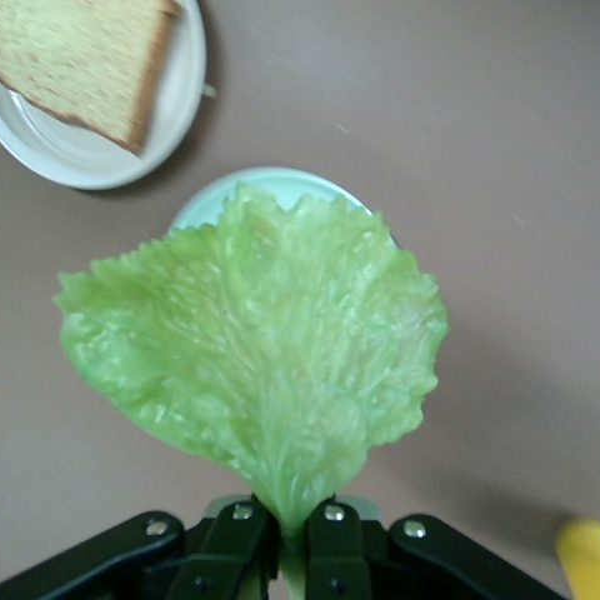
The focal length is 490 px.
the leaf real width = 8.3 cm
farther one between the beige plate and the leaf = the beige plate
